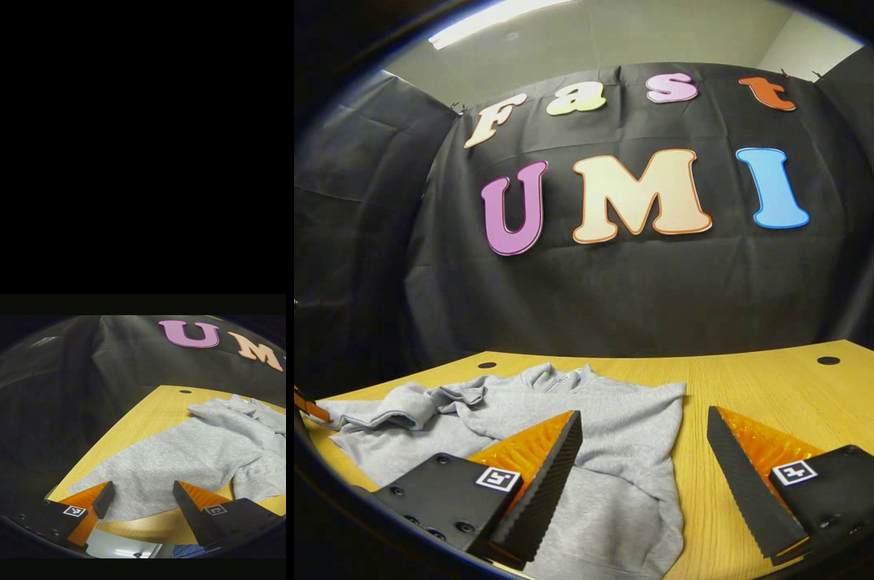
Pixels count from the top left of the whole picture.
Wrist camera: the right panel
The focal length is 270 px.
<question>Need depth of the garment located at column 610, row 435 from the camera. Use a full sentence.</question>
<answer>The distance from the camera to the garment located at column 610, row 435 is 0.285 m.</answer>
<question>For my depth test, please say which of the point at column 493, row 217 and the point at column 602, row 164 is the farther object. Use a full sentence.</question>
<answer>Depth comparison of the point at column 493, row 217 and the point at column 602, row 164: the farther is the point at column 493, row 217.</answer>
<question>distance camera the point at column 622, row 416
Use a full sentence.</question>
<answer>Along the camera's viewing axis, the point at column 622, row 416 is 0.325 m out.</answer>
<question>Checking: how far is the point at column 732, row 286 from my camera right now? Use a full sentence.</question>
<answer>From the lens, the point at column 732, row 286 is about 0.590 m away.</answer>
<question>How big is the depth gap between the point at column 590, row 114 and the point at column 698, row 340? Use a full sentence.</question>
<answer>The extra depth of the point at column 590, row 114 over the point at column 698, row 340 is 0.099 m.</answer>
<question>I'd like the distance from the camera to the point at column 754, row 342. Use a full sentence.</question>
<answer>The point at column 754, row 342 has a depth from the camera of 0.570 m.</answer>
